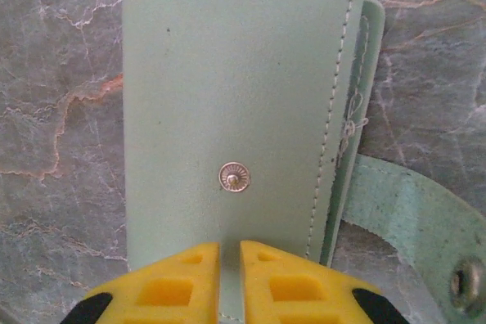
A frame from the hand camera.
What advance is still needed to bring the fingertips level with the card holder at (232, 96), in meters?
About 0.013 meters, forward only.

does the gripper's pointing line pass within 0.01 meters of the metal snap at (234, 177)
nope

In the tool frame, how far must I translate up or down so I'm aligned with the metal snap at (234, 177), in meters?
The up/down offset of the metal snap at (234, 177) from the tool axis, in the tool frame, is 0.022 meters up.

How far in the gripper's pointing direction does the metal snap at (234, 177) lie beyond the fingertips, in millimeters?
8 millimeters in the pointing direction.

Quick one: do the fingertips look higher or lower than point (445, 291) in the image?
The fingertips are higher in the image.

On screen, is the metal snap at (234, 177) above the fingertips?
Yep.

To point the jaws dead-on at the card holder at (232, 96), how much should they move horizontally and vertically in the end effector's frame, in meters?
It's 0.001 meters to the right and 0.044 meters up.

